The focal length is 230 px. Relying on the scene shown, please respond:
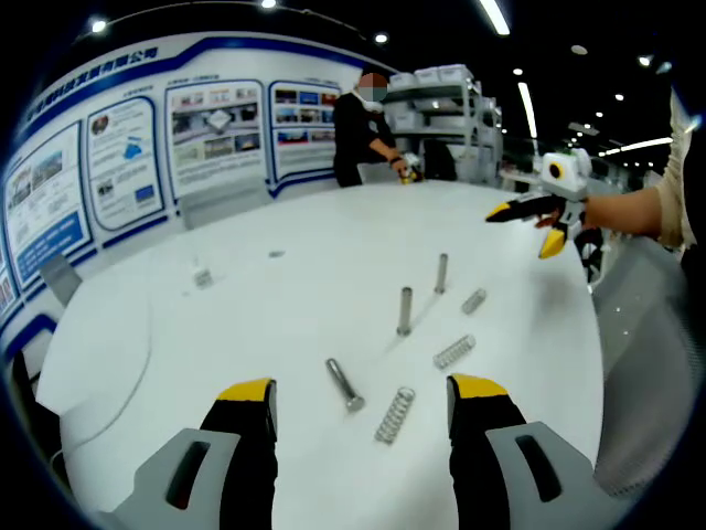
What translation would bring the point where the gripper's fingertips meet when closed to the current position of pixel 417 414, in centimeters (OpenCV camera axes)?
(4.7, 6.3, 5.0)

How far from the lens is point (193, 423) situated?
0.469 ft

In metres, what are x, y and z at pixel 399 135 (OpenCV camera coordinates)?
(0.508, -1.599, 2.421)

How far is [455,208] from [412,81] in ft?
7.551

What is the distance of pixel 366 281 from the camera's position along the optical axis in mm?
366

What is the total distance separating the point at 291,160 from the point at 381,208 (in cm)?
178.9

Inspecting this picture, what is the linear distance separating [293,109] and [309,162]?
0.626m

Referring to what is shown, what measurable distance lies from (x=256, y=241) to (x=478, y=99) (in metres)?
2.955

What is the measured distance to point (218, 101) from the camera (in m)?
1.361

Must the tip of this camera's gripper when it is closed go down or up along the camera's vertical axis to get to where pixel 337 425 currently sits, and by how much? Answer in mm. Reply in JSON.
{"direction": "down", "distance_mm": 69}

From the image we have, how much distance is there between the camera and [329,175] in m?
2.563

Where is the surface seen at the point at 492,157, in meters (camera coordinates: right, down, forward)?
(1.979, -1.647, 2.720)

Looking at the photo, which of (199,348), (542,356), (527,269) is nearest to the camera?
(542,356)

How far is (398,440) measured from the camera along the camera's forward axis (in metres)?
0.146

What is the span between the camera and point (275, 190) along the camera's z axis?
84.06 inches

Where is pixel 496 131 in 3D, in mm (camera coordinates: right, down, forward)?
(2001, -1976, 2480)

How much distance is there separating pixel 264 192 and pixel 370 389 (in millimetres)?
1040

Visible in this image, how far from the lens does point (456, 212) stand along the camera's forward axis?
0.736 m

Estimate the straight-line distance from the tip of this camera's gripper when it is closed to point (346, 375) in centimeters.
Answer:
10.3

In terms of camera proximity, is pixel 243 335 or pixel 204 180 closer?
pixel 243 335

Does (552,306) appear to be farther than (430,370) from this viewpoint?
Yes

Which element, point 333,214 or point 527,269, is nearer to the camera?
point 527,269

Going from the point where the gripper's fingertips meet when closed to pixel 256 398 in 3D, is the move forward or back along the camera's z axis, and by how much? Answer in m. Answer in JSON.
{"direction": "back", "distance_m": 0.037}

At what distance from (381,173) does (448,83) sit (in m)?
1.484

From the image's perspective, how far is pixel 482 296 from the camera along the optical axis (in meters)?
0.299

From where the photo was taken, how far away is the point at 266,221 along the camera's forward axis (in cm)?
74.4

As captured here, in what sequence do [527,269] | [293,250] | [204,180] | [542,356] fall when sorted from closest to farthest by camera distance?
[542,356], [527,269], [293,250], [204,180]
